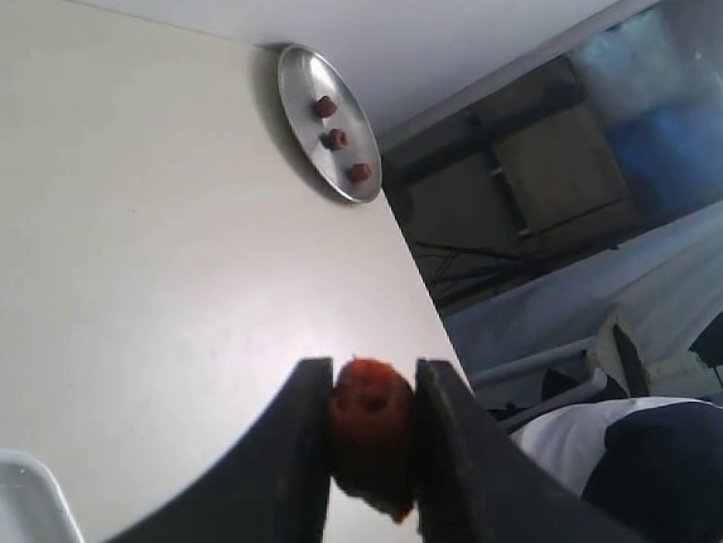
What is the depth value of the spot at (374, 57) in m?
I'd estimate 0.913 metres.
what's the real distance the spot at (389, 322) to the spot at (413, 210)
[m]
~2.363 metres
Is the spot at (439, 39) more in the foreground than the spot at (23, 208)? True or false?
False.
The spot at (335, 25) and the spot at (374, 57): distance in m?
Close to 0.181 metres.
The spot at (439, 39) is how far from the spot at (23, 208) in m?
Roughly 0.750 metres in a straight line.
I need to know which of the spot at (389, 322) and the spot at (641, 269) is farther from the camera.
The spot at (641, 269).
